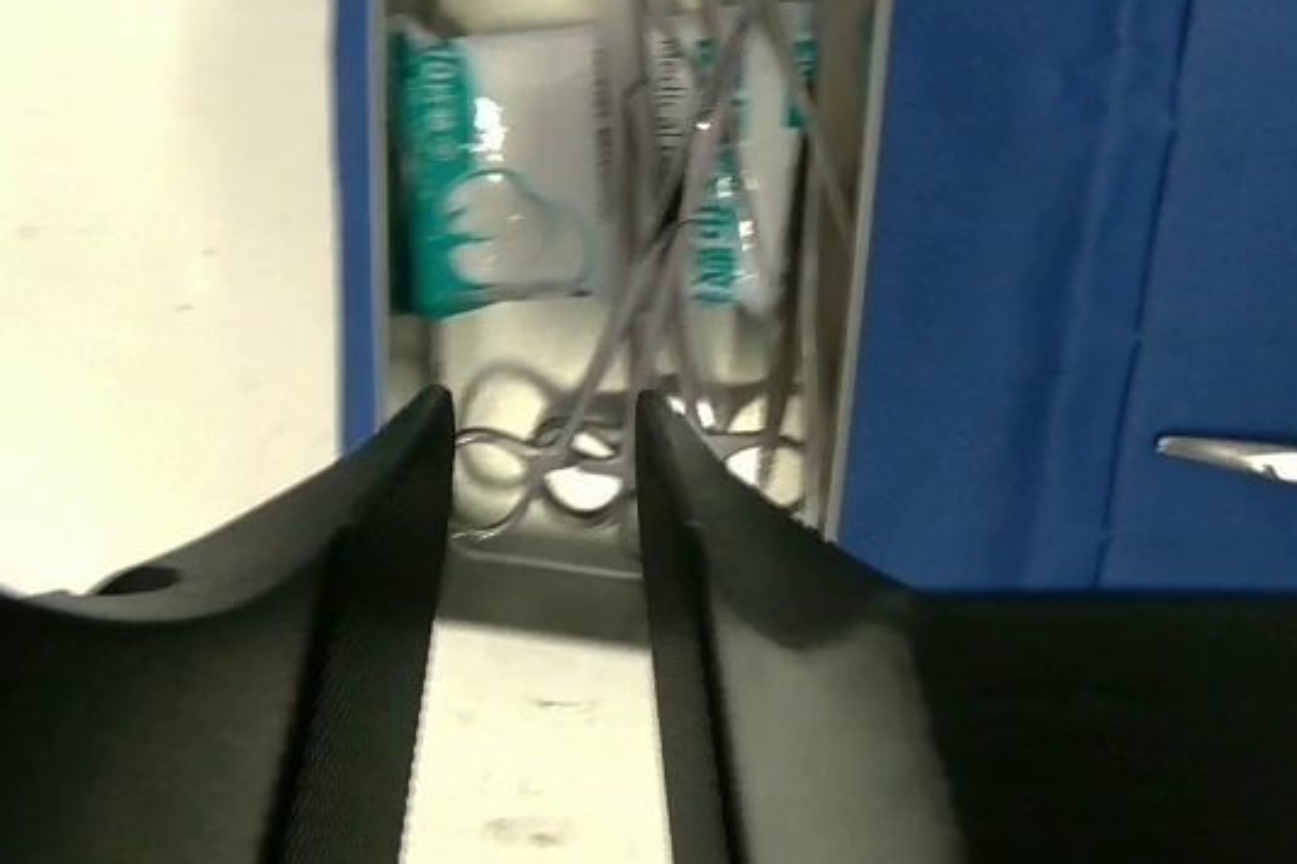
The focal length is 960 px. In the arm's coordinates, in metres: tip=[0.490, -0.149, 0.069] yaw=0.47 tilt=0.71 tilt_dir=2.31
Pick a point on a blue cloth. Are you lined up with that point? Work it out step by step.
Blue cloth: at (1115, 234)
Going straight down, the gripper lands at: (609, 330)
Error right in the picture ≈ 0.096 m
Error up in the picture ≈ 0.024 m
Picture right, in the arm's axes = (cos(yaw), sin(yaw)) = (cos(0.47), sin(0.47)) = (0.892, 0.453)
Picture up, in the arm's axes = (-sin(yaw), cos(yaw)) = (-0.453, 0.892)
Move = error right × picture right + error up × picture up = 0.096 × (0.892, 0.453) + 0.024 × (-0.453, 0.892) = (0.075, 0.065) m
Target = tip + move = (0.490, -0.149) + (0.075, 0.065) = (0.565, -0.084) m
Distance to move = √(0.075² + 0.065²) = 0.099 m
Lined up (within 0.02 m)? 0.099 ≥ 0.02, so no
